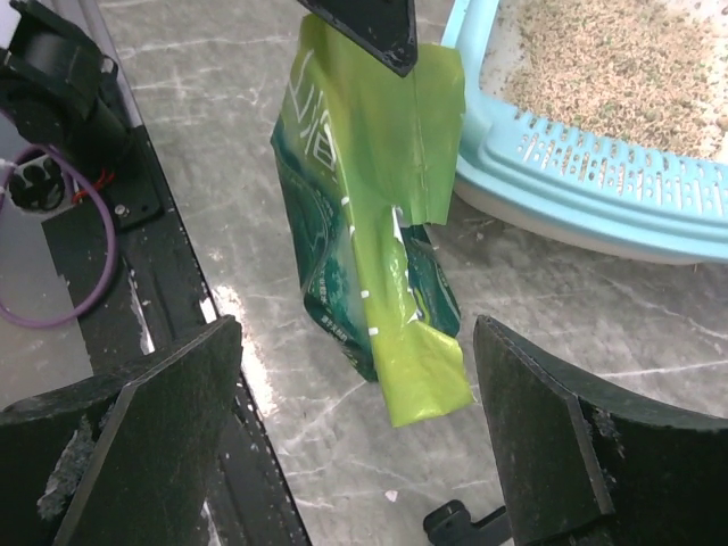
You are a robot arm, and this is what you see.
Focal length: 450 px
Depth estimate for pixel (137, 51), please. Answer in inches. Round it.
It's 21 in away.
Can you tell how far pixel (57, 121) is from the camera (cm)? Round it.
It's about 36 cm away.
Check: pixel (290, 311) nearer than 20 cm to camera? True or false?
False
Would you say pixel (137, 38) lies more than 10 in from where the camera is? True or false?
True
